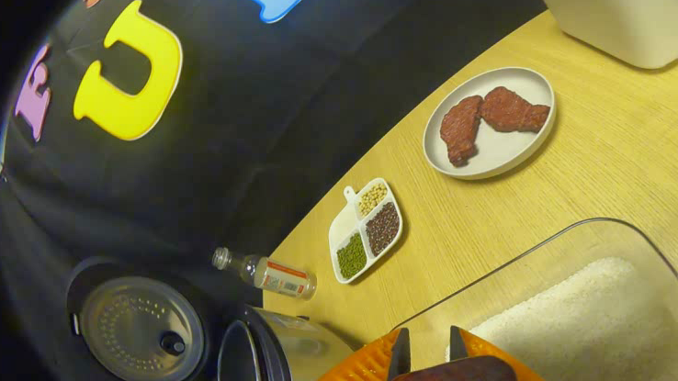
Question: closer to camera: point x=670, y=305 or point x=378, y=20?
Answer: point x=670, y=305

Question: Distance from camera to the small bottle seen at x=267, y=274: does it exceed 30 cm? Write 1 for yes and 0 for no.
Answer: 1

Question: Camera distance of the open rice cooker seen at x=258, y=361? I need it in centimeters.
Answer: 24.5 cm

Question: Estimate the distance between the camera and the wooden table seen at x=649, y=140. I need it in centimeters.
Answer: 15.4 cm

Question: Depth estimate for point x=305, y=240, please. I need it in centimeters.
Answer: 62.8 cm

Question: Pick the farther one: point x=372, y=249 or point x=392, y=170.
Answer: point x=392, y=170

